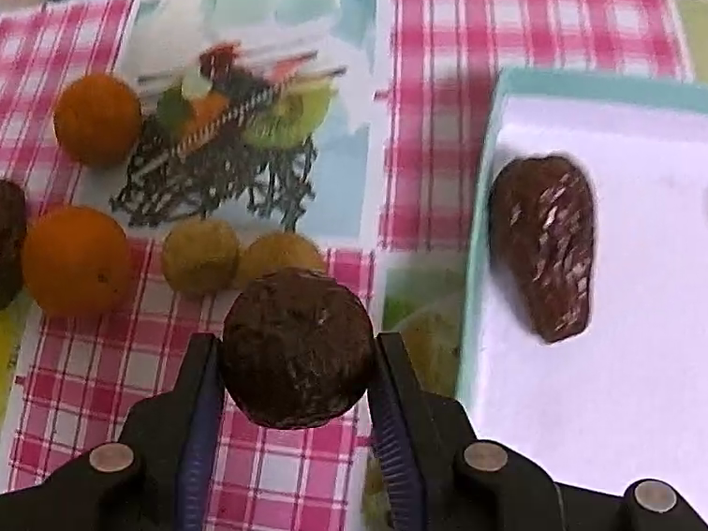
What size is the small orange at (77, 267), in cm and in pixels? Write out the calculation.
Actual size ~ 3.7 cm
Edge pixels: (70, 205), (83, 315)
Apparent size = sqrt((83 - 70)**2 + (315 - 205)**2) = 111 px
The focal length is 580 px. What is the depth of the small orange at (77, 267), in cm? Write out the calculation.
Distance from the camera = focal length * actual size / apparent size = 580 * 3.7 / 111 = 19.3 cm
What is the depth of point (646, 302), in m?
0.159
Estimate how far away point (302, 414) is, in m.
0.105
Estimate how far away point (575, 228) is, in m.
0.150
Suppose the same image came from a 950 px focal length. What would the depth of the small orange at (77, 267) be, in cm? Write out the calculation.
Distance from the camera = focal length * actual size / apparent size = 950 * 3.7 / 111 = 31.7 cm
